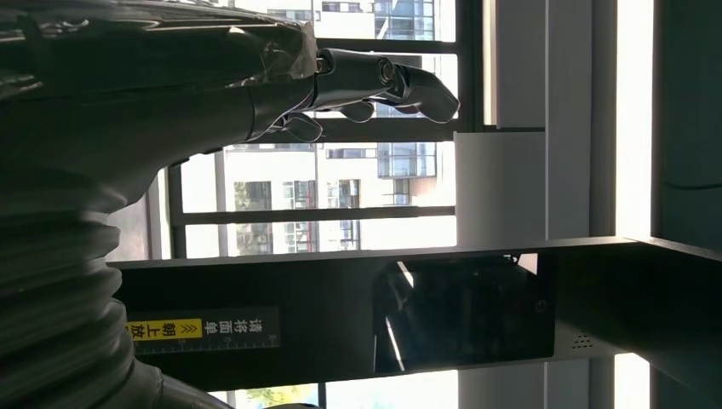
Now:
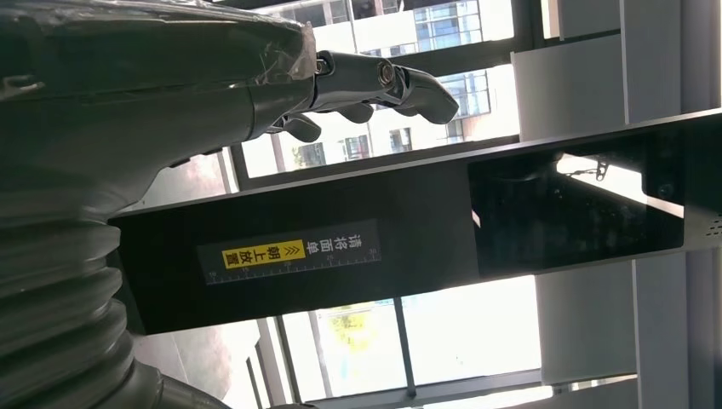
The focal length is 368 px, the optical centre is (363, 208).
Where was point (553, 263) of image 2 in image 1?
[445, 363]
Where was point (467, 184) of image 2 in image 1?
[369, 283]
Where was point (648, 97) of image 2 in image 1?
[565, 190]
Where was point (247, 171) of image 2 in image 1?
[182, 206]
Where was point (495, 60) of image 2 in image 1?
[440, 135]
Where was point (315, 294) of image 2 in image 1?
[207, 376]
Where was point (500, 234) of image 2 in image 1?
[396, 332]
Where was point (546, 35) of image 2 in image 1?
[485, 122]
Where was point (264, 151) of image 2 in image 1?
[205, 184]
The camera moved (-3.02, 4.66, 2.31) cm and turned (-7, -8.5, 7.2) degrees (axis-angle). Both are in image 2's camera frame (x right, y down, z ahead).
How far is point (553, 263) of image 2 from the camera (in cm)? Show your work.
Same point in image 1: (445, 363)
Lens distortion: small
Without the rotation = (445, 363) rotated by (7, 8.5, -7.2) degrees = (516, 304)
Disparity in y = 304 - 263 = 41 px
Pixels from centre = 304 - 208 = 96 px
Depth = (focal length × move down - pixels from centre × move ahead) / disparity = (368 × 4.66 - 96 × 2.31) / 41 = (1714.88 - 221.76) / 41 = 1493.12 / 41 = 36.4 cm
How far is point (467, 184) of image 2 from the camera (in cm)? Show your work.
Same point in image 1: (369, 283)
Lens distortion: small
Without the rotation = (369, 283) rotated by (7, 8.5, -7.2) degrees = (430, 233)
Disparity in y = 233 - 184 = 49 px
Pixels from centre = 233 - 208 = 25 px
Depth = (focal length × move down - pixels from centre × move ahead) / disparity = (368 × 4.66 - 25 × 2.31) / 49 = (1714.88 - 57.75) / 49 = 1657.13 / 49 = 33.8 cm
